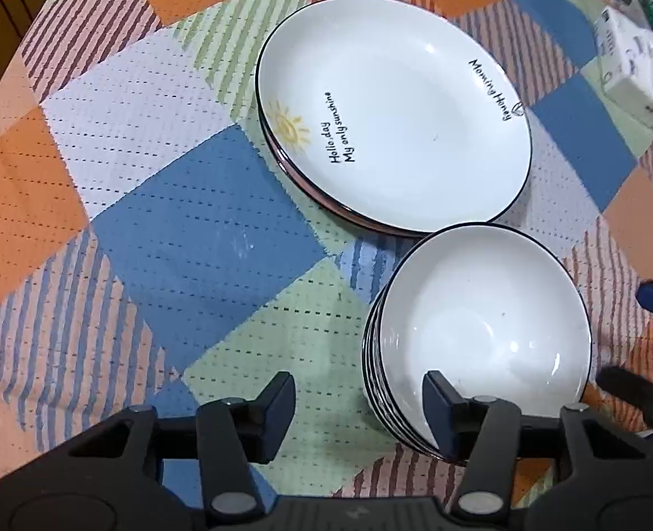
Input: Of the round table at (203, 251) and the tissue pack at (631, 71), is the latter farther from the camera? Write 1 for yes and 0 for no.
Output: 1
Input: Need depth of pixel (313, 108) from the camera. Report lengths in centimeters. Digits only.
Output: 27
Input: Where along the depth axis is pixel (447, 145), counting from the camera? Report lengths in centimeters. Digits only.
Output: 29
Input: Which one is less deep in the scene, pixel (558, 31) or pixel (46, 436)?
Output: pixel (46, 436)
Input: Using depth, how far is the tissue pack at (631, 71) from the round table at (203, 251)? Report lengths in centimeters. Digits only.
Output: 49
Input: What's the depth to pixel (510, 170)? Report lengths in centimeters. Digits only.
Output: 28
Input: Could you figure out which of pixel (80, 255) and pixel (234, 20) is farther away?
Output: pixel (234, 20)
